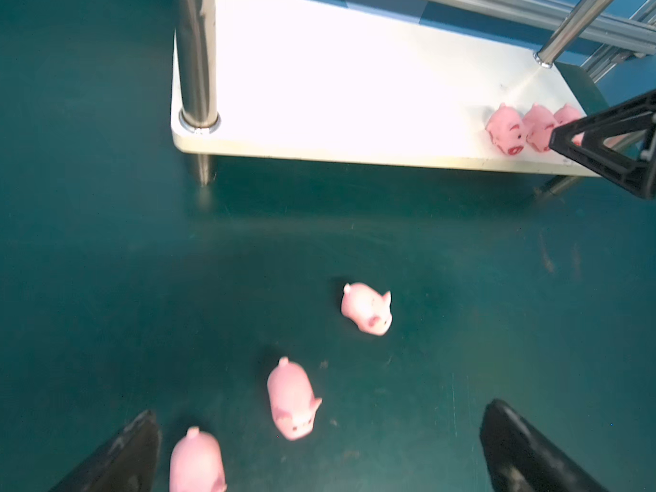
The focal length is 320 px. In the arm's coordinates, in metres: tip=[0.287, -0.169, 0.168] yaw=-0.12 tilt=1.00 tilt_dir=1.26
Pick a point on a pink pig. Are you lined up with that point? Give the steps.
Pink pig: pixel (294, 403)
Where the gripper would land if lowered straight down: (251, 425)
Error right in the picture ≈ 0.025 m
Error up in the picture ≈ 0.012 m
Picture right, in the arm's axes = (cos(yaw), sin(yaw)) = (cos(-0.12), sin(-0.12)) = (0.993, -0.120)
Picture up, in the arm's axes = (-sin(yaw), cos(yaw)) = (0.120, 0.993)
Move = error right * picture right + error up * picture up = 0.025 * (0.993, -0.120) + 0.012 * (0.120, 0.993) = (0.026, 0.009) m
Target = tip + move = (0.287, -0.169) + (0.026, 0.009) = (0.313, -0.160) m
Length of the move = sqrt(0.026^2 + 0.009^2) = 0.028 m
Lined up (within 0.02 m)? 0.028 >= 0.02, so no
